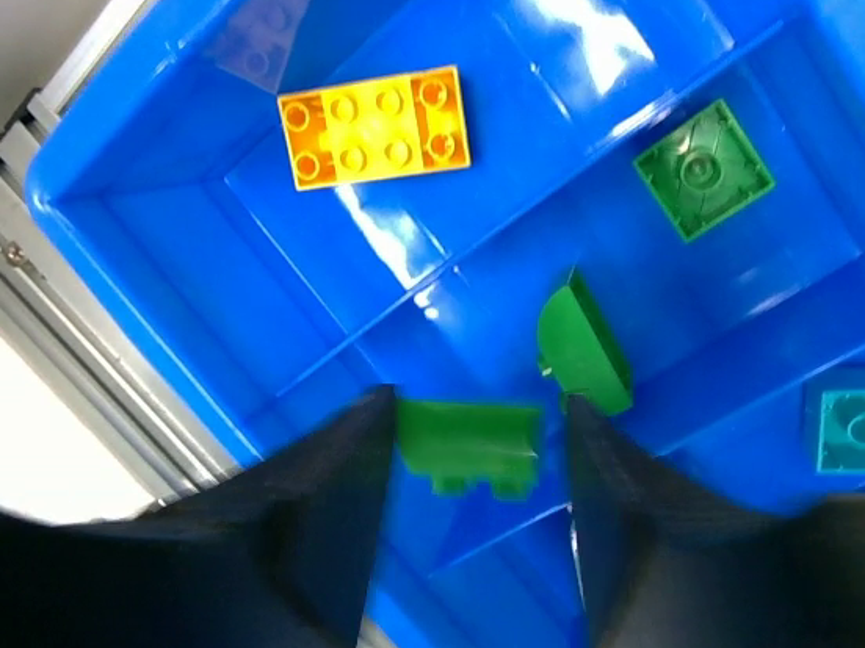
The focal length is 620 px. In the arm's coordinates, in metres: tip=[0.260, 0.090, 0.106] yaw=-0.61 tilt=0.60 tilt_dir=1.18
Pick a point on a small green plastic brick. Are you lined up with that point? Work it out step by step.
Small green plastic brick: at (466, 440)
Spot straight below the gripper: (478, 399)
Gap right in the picture ≈ -0.002 m
Gap up in the picture ≈ -0.009 m
Picture right, in the arm's axes = (cos(yaw), sin(yaw)) = (cos(-0.61), sin(-0.61)) = (0.820, -0.573)
Picture up, in the arm's axes = (-sin(yaw), cos(yaw)) = (0.573, 0.820)
Move = gap right × picture right + gap up × picture up = -0.002 × (0.820, -0.573) + (-0.009) × (0.573, 0.820) = (-0.007, -0.006) m
Goal = tip + move = (0.260, 0.090) + (-0.007, -0.006) = (0.253, 0.084) m
Distance to move = √((-0.007)² + (-0.006)²) = 0.009 m
Lined up (within 0.02 m)? 0.009 < 0.02, so yes
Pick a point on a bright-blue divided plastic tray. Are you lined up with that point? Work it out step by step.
Bright-blue divided plastic tray: at (141, 237)
Spot straight below the gripper: (478, 399)
Gap right in the picture ≈ -0.113 m
Gap up in the picture ≈ 0.034 m
Picture right, in the arm's axes = (cos(yaw), sin(yaw)) = (cos(-0.61), sin(-0.61)) = (0.820, -0.573)
Picture up, in the arm's axes = (-sin(yaw), cos(yaw)) = (0.573, 0.820)
Move = gap right × picture right + gap up × picture up = -0.113 × (0.820, -0.573) + 0.034 × (0.573, 0.820) = (-0.073, 0.093) m
Goal = tip + move = (0.260, 0.090) + (-0.073, 0.093) = (0.187, 0.183) m
Distance to move = √((-0.073)² + 0.093²) = 0.118 m
Lined up (within 0.02 m)? 0.118 ≥ 0.02, so no
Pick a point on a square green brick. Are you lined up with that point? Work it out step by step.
Square green brick: at (704, 169)
Spot straight below the gripper: (478, 399)
Gap right in the picture ≈ 0.059 m
Gap up in the picture ≈ 0.053 m
Picture right, in the arm's axes = (cos(yaw), sin(yaw)) = (cos(-0.61), sin(-0.61)) = (0.820, -0.573)
Picture up, in the arm's axes = (-sin(yaw), cos(yaw)) = (0.573, 0.820)
Move = gap right × picture right + gap up × picture up = 0.059 × (0.820, -0.573) + 0.053 × (0.573, 0.820) = (0.079, 0.010) m
Goal = tip + move = (0.260, 0.090) + (0.079, 0.010) = (0.339, 0.100) m
Distance to move = √(0.079² + 0.010²) = 0.080 m
Lined up (within 0.02 m)? 0.080 ≥ 0.02, so no
